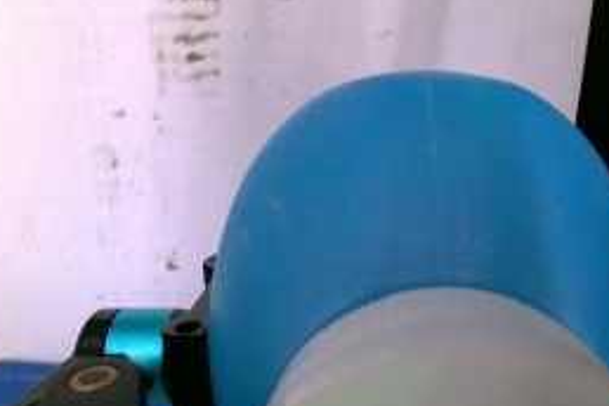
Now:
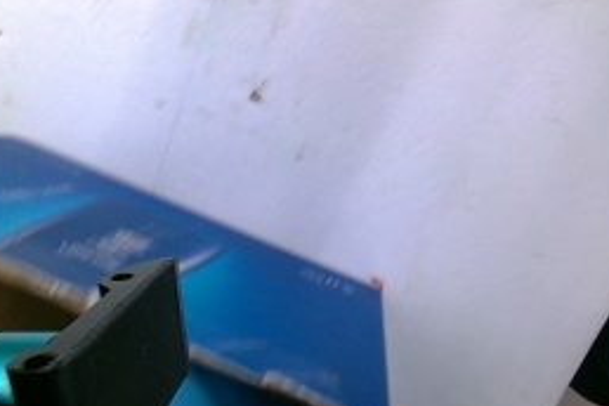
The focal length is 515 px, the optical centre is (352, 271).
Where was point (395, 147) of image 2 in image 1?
hidden
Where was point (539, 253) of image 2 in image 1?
hidden
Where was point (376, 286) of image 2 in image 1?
hidden
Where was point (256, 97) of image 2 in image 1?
[171, 267]
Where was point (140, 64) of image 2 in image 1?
[74, 272]
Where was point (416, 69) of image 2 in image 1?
hidden
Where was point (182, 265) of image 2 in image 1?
out of view
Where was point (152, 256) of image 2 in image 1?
out of view
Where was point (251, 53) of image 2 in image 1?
[154, 233]
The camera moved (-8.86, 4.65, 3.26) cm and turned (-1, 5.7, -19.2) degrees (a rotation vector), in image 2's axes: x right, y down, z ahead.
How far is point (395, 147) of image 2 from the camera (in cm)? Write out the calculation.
Same point in image 1: hidden, so can't triangulate
Depth by eye ≈ 30.3 cm
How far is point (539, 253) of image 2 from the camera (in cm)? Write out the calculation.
Same point in image 1: hidden, so can't triangulate
Depth by eye ≈ 31.7 cm
